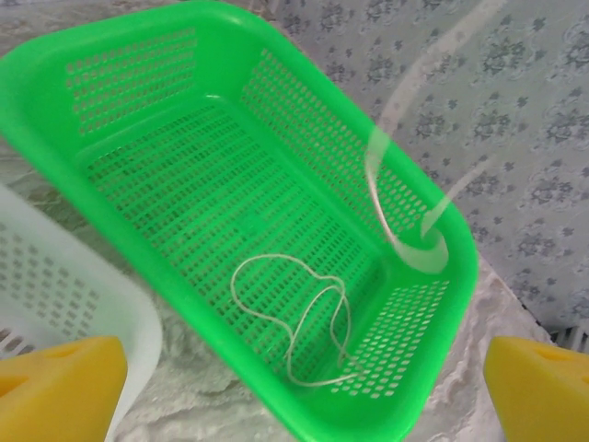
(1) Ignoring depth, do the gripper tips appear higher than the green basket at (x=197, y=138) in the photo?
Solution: no
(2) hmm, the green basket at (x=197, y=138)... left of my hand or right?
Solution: left
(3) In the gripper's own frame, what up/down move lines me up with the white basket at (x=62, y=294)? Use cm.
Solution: down 6.1
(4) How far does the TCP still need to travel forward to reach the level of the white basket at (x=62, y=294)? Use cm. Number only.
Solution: 10.6
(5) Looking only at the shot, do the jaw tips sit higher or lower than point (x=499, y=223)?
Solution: lower
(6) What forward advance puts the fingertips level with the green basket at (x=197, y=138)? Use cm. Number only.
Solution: 31.4
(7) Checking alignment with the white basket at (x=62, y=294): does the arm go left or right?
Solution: left
